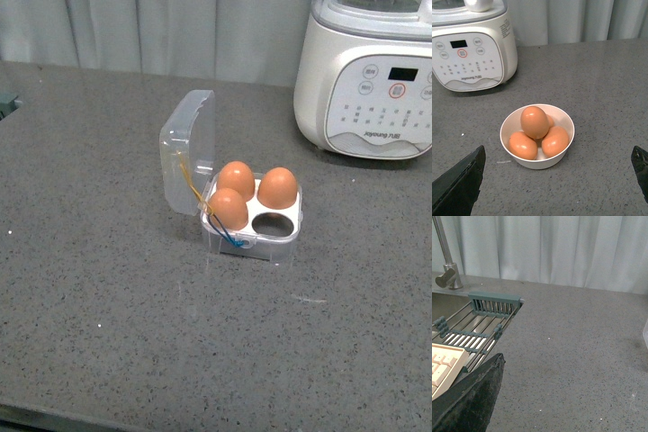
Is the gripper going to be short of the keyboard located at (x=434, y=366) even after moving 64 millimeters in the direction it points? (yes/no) Yes.
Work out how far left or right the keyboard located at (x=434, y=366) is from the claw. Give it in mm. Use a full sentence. Lining my fingers up with the keyboard located at (x=434, y=366) takes a sideways move of 229 millimeters left.
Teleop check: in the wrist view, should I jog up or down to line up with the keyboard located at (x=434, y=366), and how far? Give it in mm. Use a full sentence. On the wrist cam picture, the keyboard located at (x=434, y=366) is away from where the fingers aim, vertically, by 150 millimeters down.
